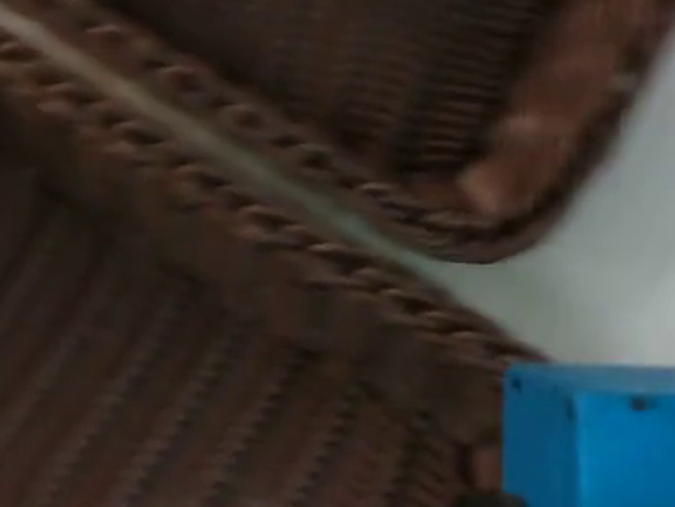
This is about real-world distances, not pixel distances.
The straight-line distance between the spot at (83,499) and the spot at (112,64) is 142 mm.
The straight-line distance between the spot at (423,169) and the spot at (167,451) is 130 mm.
The straight-line distance between the spot at (492,246) and the spot at (457,48) is 98 mm.
Between the spot at (112,64) and the spot at (457,48), the one more in the foreground is the spot at (112,64).
From the look of it, the spot at (492,246) is 304 mm from the camera.
